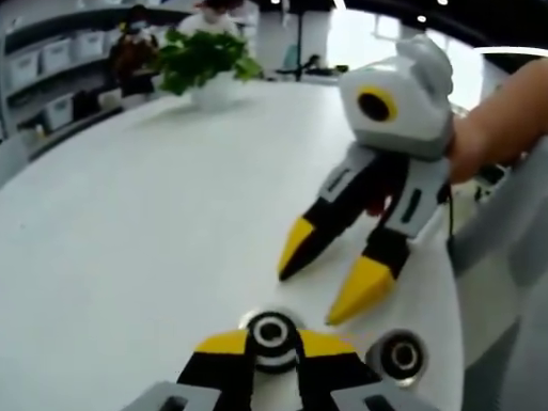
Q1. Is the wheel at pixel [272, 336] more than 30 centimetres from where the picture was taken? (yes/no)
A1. no

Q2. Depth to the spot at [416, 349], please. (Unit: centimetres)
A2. 10.0 centimetres

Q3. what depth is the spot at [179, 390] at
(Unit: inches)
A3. 1.9 inches

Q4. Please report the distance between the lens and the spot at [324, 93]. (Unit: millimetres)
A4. 1075 millimetres

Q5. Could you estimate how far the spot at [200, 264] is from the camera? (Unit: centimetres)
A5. 18.2 centimetres

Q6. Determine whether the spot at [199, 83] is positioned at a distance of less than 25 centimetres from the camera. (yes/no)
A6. no

